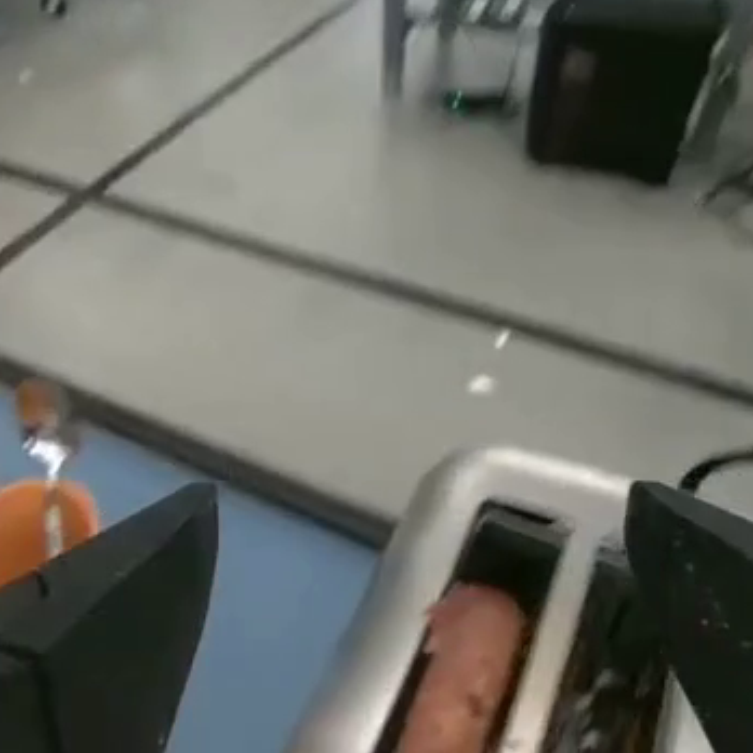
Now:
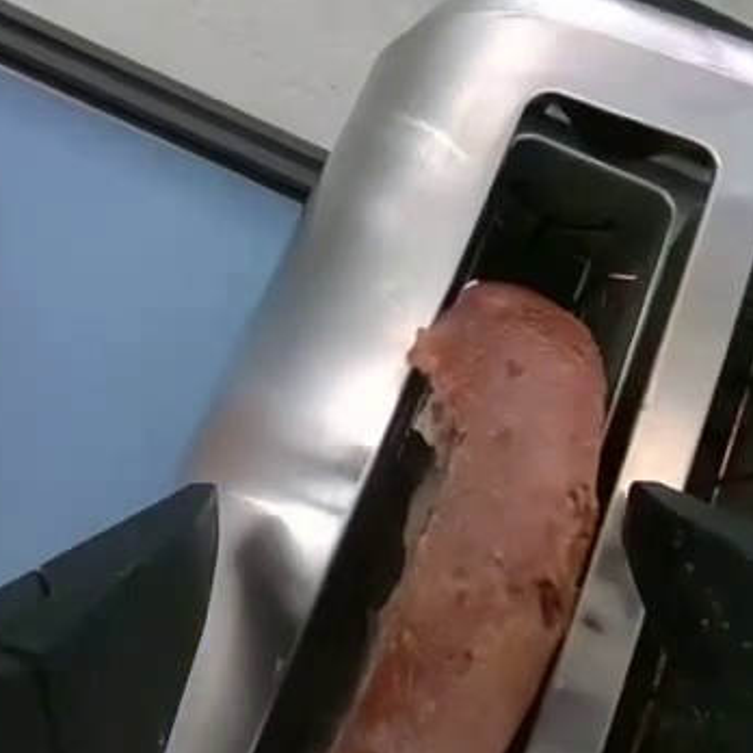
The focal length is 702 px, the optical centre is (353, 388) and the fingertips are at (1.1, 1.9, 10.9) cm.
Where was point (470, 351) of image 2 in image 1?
[454, 607]
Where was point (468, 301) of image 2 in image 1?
[456, 590]
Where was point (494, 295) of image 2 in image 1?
[469, 585]
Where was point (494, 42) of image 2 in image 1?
[467, 474]
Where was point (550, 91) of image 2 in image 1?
[493, 496]
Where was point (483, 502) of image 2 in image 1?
[448, 667]
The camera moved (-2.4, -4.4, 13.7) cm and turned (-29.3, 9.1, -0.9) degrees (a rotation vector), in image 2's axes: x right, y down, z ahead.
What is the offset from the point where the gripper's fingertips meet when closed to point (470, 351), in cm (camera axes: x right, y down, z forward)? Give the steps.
Same point in image 1: (454, 607)
Lens distortion: small
With the camera's turn undone = (454, 607) rotated by (29.3, -9.1, 0.9) degrees = (338, 239)
Disparity in x = 338 - 470 = -132 px
Pixels from centre = 338 - 353 = -15 px
Depth = (focal length * move right - pixels from centre * move ahead) / disparity = (702 * (-2.4) - (-15) * 13.7) / (-132) = (-1684.8 - (-205.5)) / (-132) = -1479.3 / (-132) = 11.2 cm
Right of the camera = (x - centre x) * depth / focal length = (470 - 353) * 11.2 / 702 = 1.9 cm
Down from the camera = (y - centre y) * depth / focal length = (351 - 388) * 11.2 / 702 = -0.6 cm
From the fingertips = (right, down, depth) - fingertips = (1.9, -0.6, 11.2) - (1.1, 1.9, 10.9) = (0.8, -2.5, 0.3) cm
Between the fingers? no
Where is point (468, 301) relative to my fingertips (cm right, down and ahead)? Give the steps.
Same point in image 1: (456, 590)
Lens distortion: small
With the camera's turn undone = (456, 590) rotated by (29.3, -9.1, 0.9) degrees = (340, 222)
Disparity in x = 340 - 468 = -128 px
Pixels from centre = 340 - 353 = -13 px
Depth = (focal length * move right - pixels from centre * move ahead) / disparity = (702 * (-2.4) - (-13) * 13.7) / (-128) = (-1684.8 - (-178.1)) / (-128) = -1506.7 / (-128) = 11.8 cm
Right of the camera = (x - centre x) * depth / focal length = (468 - 353) * 11.8 / 702 = 1.9 cm
Down from the camera = (y - centre y) * depth / focal length = (301 - 388) * 11.8 / 702 = -1.5 cm
From the fingertips = (right, down, depth) - fingertips = (1.9, -1.5, 11.8) - (1.1, 1.9, 10.9) = (0.8, -3.4, 0.9) cm
Between the fingers? no
